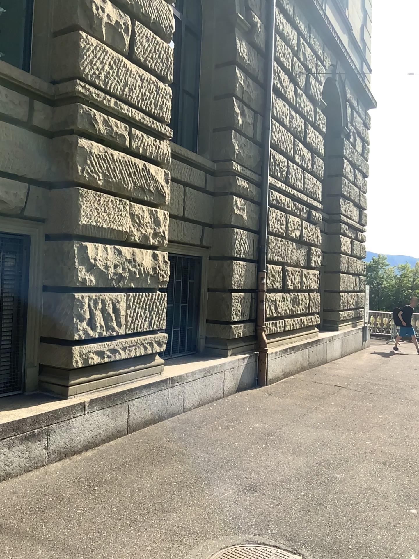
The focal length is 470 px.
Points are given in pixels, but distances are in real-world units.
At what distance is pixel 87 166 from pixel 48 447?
2.62 meters

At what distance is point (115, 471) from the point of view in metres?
3.94

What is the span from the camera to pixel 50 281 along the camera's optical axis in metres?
4.62

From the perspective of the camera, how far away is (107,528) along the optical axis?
3084mm

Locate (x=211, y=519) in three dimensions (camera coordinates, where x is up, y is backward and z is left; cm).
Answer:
(-174, -330, -2)

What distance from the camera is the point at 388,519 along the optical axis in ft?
11.4

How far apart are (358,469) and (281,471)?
75cm

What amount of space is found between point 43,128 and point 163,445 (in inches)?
132

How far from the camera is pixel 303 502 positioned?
3.67 metres

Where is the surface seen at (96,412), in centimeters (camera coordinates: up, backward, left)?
(-136, -455, 110)

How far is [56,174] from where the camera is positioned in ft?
15.2

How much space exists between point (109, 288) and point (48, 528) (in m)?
2.41

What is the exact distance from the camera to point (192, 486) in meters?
3.77

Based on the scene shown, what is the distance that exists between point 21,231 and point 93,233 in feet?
2.21

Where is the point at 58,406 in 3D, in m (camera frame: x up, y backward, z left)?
(-1.18, -4.15, 1.33)

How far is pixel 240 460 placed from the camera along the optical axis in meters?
4.42

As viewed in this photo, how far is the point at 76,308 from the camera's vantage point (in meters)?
4.55
